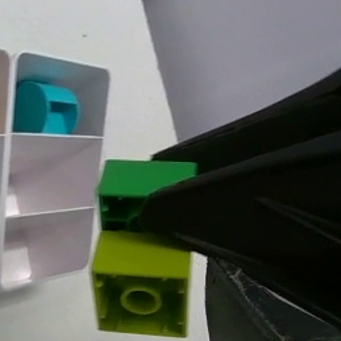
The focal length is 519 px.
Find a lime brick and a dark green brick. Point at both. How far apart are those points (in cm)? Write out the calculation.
Lime brick: at (142, 298), depth ≈ 17.6 cm
Dark green brick: at (137, 183), depth ≈ 17.0 cm
Difference in the image plane ≈ 3.9 cm
Depth difference = 17.6 − 17.0 = 0.6 cm
Total distance = √(difference in the image plane² + depth difference²) = √(3.9² + 0.6²) = 3.9 cm
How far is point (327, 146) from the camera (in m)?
0.14
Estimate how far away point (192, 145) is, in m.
0.18
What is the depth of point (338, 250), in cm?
15.1
